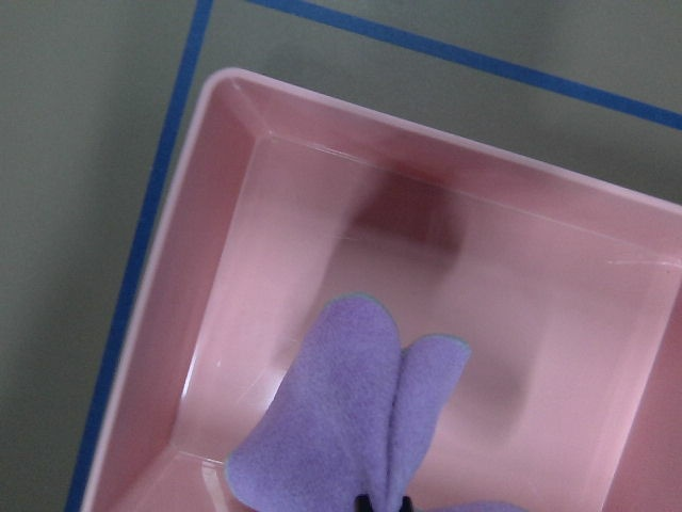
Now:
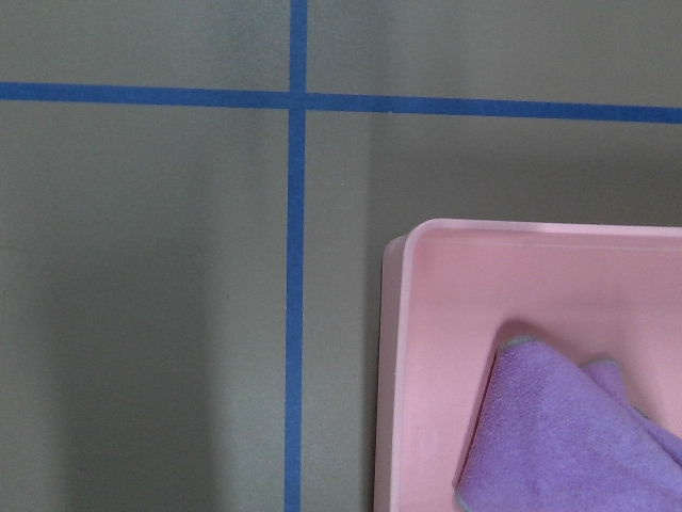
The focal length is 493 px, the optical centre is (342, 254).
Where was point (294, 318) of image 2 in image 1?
[155, 180]
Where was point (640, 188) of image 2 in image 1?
[513, 145]
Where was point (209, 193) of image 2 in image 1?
[105, 45]
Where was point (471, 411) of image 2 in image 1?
[298, 310]
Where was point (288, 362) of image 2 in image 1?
[140, 218]
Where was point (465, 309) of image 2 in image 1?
[314, 213]
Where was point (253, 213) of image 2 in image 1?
[140, 73]
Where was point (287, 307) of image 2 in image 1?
[151, 168]
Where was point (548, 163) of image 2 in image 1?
[427, 98]
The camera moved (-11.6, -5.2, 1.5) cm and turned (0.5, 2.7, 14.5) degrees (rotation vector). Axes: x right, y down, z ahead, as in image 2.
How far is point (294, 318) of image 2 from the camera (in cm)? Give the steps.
Match in image 1: (155, 180)
Lens distortion: small
Corrected for the turn = (155, 180) rotated by (-0.5, -2.7, -14.5) degrees = (116, 236)
Parallax in x = 116 − 294 = -178 px
Pixels from centre = 116 − 342 = -226 px
Depth = (focal length × move right − pixels from centre × move ahead) ÷ parallax = (493 × (-11.6) − (-226) × 1.5) ÷ (-178) = (-5718.8 − (-339)) ÷ (-178) = -5379.8 ÷ (-178) = 30.2 cm
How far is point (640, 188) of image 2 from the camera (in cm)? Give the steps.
Match in image 1: (513, 145)
Lens distortion: small
Corrected for the turn = (513, 145) rotated by (-0.5, -2.7, -14.5) degrees = (456, 115)
Parallax in x = 456 − 640 = -184 px
Pixels from centre = 456 − 342 = 114 px
Depth = (focal length × move right − pixels from centre × move ahead) ÷ parallax = (493 × (-11.6) − 114 × 1.5) ÷ (-184) = (-5718.8 − 171) ÷ (-184) = -5889.8 ÷ (-184) = 32.0 cm
